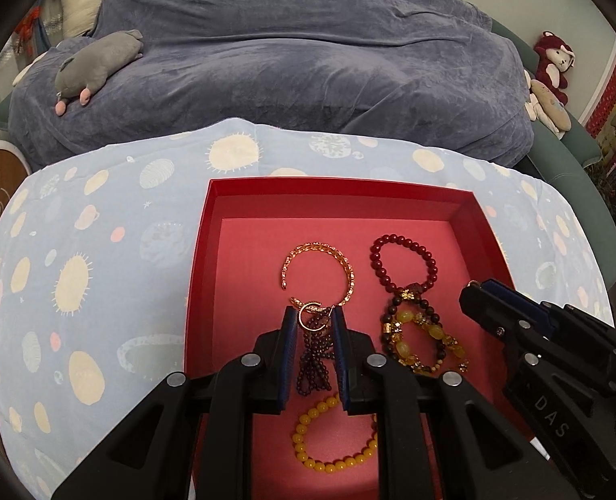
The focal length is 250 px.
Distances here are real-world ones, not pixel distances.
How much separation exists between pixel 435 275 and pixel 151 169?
327 mm

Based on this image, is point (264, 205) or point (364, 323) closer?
point (364, 323)

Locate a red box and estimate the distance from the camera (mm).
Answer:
[337, 188], 196 mm

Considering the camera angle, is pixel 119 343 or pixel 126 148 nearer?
pixel 119 343

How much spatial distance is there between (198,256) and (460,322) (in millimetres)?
218

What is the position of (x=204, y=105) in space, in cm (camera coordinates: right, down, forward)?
(-28.9, -40.2, 56.2)

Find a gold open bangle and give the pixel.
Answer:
[347,269]

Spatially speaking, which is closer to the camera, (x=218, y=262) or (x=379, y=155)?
(x=218, y=262)

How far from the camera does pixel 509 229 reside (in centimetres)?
25.8

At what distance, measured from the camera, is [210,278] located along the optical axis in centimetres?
17.0

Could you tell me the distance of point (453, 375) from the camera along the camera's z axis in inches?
2.49

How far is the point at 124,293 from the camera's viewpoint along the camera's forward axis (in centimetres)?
16.8

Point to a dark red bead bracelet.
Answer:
(401, 240)

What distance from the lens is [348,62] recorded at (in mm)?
596

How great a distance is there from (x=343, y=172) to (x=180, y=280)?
0.199m

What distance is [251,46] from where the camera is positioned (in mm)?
608

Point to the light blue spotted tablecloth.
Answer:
(91, 269)

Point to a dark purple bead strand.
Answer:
(313,361)

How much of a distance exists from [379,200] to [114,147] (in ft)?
1.232

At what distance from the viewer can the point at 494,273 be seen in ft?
0.578

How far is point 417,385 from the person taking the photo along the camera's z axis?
65 millimetres

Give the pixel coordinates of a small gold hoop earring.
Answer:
[301,318]

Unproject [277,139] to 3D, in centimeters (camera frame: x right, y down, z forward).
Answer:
(-3.8, -13.5, 28.2)
